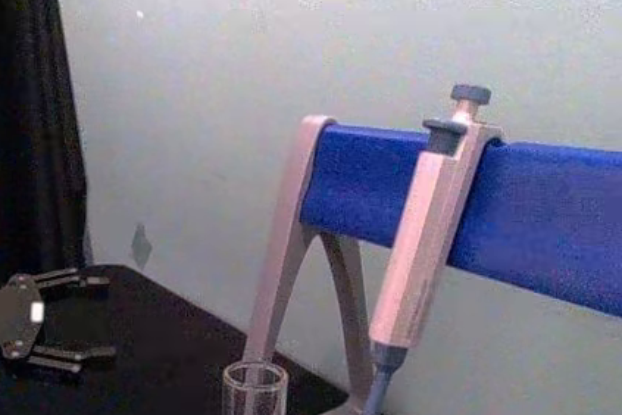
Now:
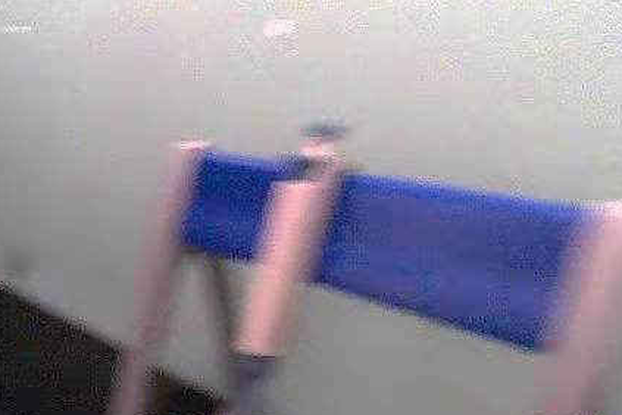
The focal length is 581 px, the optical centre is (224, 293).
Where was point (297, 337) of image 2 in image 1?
[427, 325]
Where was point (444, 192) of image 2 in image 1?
[616, 158]
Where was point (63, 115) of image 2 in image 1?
[185, 97]
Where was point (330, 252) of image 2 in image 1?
[468, 231]
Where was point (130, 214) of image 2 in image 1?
[250, 194]
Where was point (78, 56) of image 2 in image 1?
[200, 36]
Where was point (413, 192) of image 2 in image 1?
[574, 160]
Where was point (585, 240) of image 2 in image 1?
out of view
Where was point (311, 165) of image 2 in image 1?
[447, 133]
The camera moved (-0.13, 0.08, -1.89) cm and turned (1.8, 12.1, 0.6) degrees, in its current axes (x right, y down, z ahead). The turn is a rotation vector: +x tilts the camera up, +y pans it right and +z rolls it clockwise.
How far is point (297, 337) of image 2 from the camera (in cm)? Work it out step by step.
Same point in image 1: (427, 325)
Lens distortion: small
Without the rotation = (427, 325) rotated by (-1.8, -12.1, -0.6) degrees = (298, 340)
Shift in y = 340 - 337 = 3 px, too small to triangulate
Depth ≈ 52.3 cm
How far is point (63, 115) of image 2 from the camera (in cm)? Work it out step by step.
Same point in image 1: (185, 97)
Lens distortion: small
Without the rotation = (185, 97) rotated by (-1.8, -12.1, -0.6) degrees = (57, 111)
Shift in x = 57 - 63 = -6 px, too small to triangulate
Depth ≈ 70.9 cm
